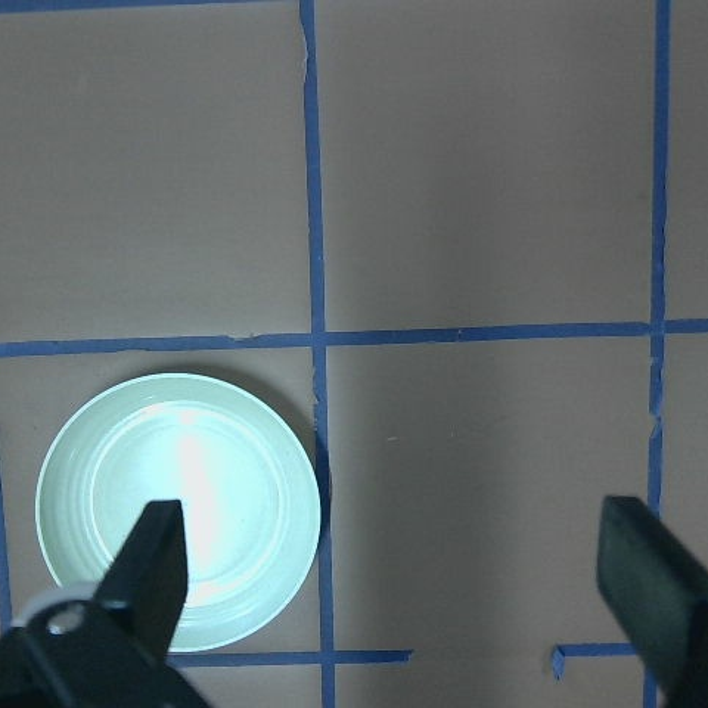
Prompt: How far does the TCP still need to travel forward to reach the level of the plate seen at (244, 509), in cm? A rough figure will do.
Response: 31 cm

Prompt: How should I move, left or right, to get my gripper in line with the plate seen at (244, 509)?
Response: Left

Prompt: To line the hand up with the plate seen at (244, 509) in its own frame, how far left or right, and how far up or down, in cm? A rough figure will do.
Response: Left by 9 cm, then down by 14 cm

